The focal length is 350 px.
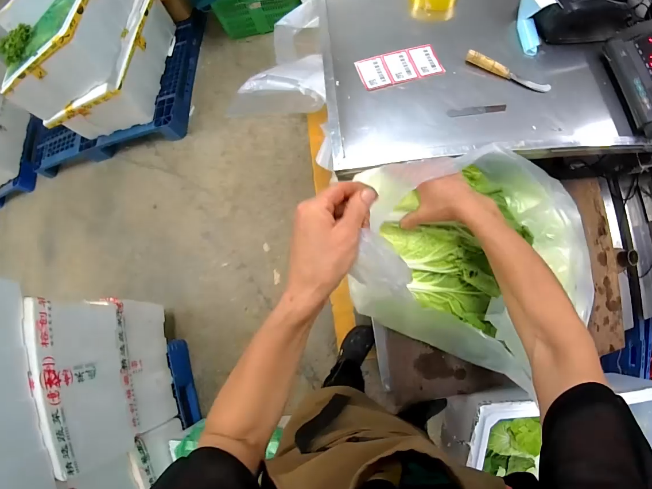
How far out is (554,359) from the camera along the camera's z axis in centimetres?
29.8

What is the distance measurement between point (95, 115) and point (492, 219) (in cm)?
178.4

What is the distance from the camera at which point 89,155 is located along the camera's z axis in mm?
1579

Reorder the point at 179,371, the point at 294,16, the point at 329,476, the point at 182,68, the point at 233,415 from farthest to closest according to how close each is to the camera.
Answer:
the point at 182,68, the point at 179,371, the point at 294,16, the point at 233,415, the point at 329,476

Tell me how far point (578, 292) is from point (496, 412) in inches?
11.62

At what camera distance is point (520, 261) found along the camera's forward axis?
1.151ft

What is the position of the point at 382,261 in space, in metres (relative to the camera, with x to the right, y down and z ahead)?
(0.056, 0.017, 0.344)

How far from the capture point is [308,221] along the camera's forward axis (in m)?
0.313

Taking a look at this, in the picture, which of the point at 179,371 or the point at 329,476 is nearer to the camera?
the point at 329,476

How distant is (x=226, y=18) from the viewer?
1417 millimetres

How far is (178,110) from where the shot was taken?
1478mm

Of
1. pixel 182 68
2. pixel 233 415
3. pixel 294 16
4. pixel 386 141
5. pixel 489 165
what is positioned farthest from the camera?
pixel 182 68

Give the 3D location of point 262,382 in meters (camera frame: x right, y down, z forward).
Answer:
(-0.066, 0.135, 0.326)

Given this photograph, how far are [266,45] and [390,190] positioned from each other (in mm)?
1518

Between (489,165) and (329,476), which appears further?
(489,165)

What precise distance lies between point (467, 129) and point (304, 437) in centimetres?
56.4

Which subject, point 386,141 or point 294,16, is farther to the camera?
point 294,16

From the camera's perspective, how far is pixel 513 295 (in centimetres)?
35.3

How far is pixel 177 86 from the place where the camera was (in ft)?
4.791

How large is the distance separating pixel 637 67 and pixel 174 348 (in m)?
1.737

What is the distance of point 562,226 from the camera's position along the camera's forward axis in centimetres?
47.0

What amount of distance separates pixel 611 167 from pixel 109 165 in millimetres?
2192

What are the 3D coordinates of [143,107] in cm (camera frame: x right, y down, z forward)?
(-88.5, -62.6, 142.4)
